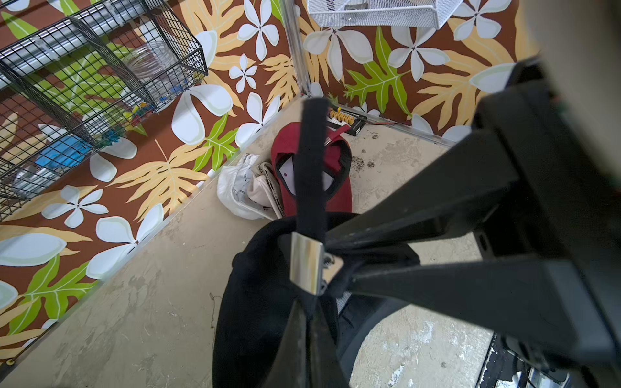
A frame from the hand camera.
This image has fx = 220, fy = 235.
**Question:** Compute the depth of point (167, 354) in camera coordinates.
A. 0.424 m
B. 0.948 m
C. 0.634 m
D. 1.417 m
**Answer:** A

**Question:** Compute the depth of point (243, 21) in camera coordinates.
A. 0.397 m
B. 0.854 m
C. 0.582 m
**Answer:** C

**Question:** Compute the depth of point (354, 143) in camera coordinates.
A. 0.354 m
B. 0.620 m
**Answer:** B

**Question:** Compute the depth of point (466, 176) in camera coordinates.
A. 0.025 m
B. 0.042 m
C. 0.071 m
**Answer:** C

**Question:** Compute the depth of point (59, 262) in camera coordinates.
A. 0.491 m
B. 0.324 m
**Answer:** A

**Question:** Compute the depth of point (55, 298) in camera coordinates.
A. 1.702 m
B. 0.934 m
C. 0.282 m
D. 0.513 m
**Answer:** D

